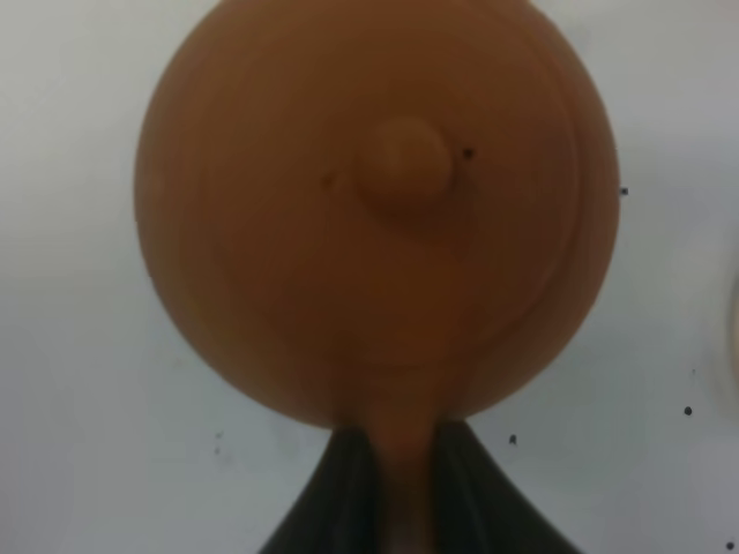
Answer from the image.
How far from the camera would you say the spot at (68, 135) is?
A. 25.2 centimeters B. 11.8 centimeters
A
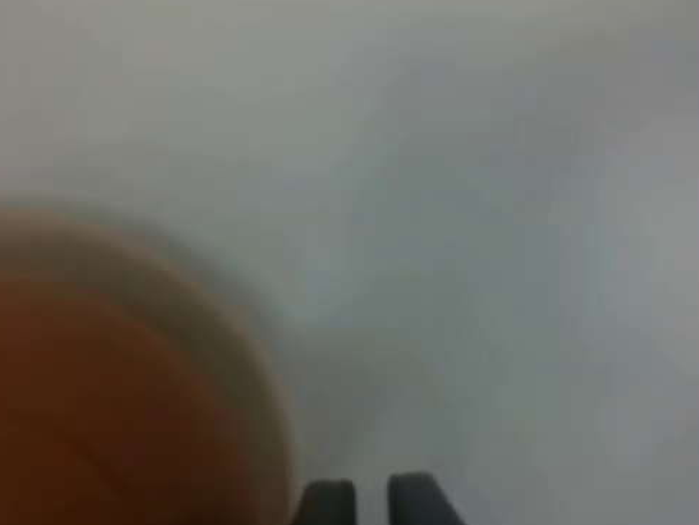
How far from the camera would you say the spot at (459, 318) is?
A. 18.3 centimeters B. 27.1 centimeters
A
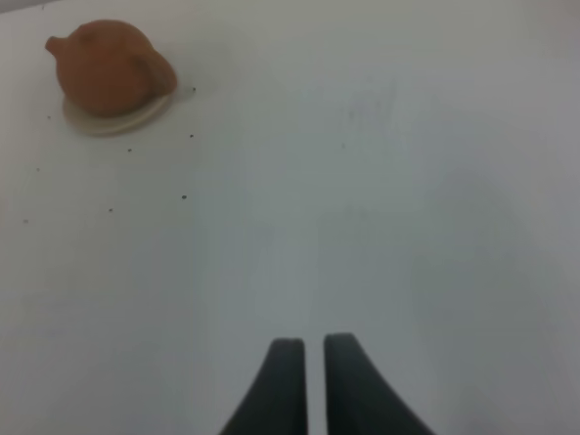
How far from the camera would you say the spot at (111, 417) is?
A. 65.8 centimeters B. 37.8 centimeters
B
